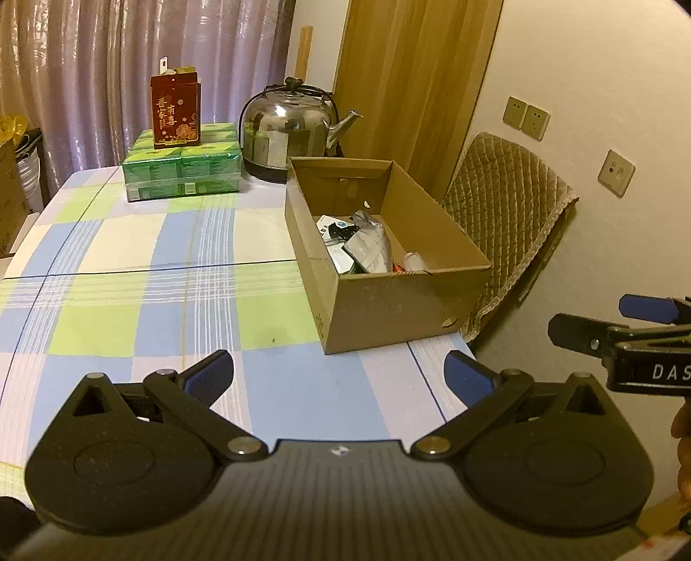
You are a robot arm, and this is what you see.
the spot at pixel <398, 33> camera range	69.6 cm.
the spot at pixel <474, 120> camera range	94.7 cm.
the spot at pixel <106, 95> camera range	106.2 cm.
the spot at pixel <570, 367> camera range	69.3 cm.
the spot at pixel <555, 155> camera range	68.4 cm.
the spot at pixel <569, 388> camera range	7.3 cm.
